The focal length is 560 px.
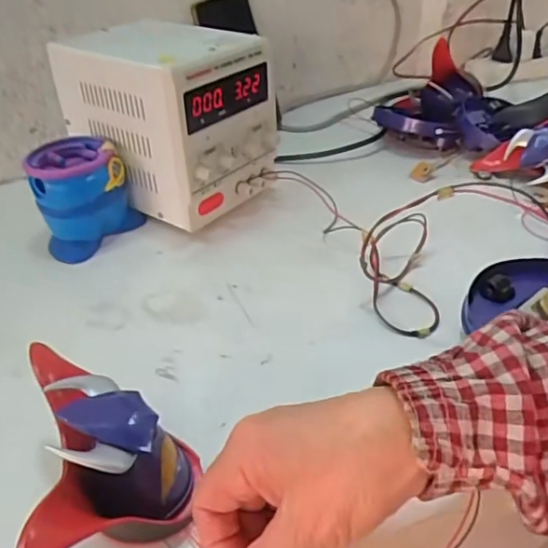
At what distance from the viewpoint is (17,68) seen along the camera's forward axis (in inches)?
22.56

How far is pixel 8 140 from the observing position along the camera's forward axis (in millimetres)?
608

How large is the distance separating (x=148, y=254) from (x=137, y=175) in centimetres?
7.8

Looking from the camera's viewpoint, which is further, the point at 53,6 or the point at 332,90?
the point at 332,90

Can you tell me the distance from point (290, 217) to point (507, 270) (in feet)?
0.707

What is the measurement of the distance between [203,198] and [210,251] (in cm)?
4.9

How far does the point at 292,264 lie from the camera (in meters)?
0.486

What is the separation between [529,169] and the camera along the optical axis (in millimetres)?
569

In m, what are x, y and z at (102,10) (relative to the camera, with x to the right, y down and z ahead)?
(-0.183, -0.281, 0.601)

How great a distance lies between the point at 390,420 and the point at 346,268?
0.261 m

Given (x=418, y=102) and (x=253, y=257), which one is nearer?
(x=253, y=257)

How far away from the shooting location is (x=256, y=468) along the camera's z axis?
0.229 metres

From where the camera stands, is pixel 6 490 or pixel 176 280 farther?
pixel 176 280

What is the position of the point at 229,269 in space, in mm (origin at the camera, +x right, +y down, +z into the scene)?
(-38, -4, 478)

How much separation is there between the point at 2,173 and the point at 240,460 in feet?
1.696

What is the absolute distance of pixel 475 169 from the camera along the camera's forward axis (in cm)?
60.6

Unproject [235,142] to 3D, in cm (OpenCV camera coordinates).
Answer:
(-3.5, -12.0, 51.4)

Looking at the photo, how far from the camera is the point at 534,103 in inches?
25.92

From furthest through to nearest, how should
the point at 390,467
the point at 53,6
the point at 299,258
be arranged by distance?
the point at 53,6, the point at 299,258, the point at 390,467

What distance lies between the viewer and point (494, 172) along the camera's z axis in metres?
0.589

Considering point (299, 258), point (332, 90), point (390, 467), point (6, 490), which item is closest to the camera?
point (390, 467)

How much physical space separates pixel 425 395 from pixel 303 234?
1.053 feet

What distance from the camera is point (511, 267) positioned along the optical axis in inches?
16.28
